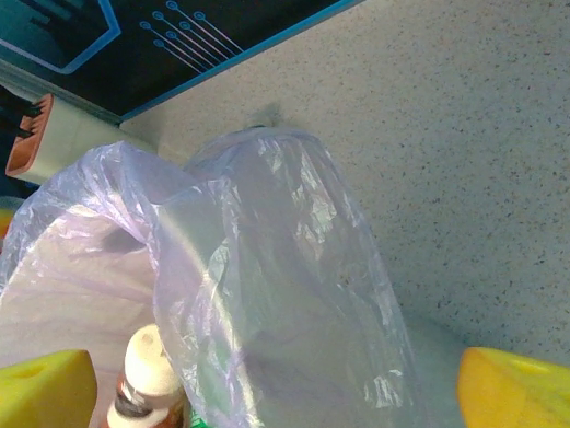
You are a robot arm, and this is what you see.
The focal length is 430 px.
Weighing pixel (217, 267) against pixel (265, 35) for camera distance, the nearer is pixel (217, 267).
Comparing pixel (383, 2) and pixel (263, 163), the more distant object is pixel (383, 2).
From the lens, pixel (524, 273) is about 34.3 cm away.
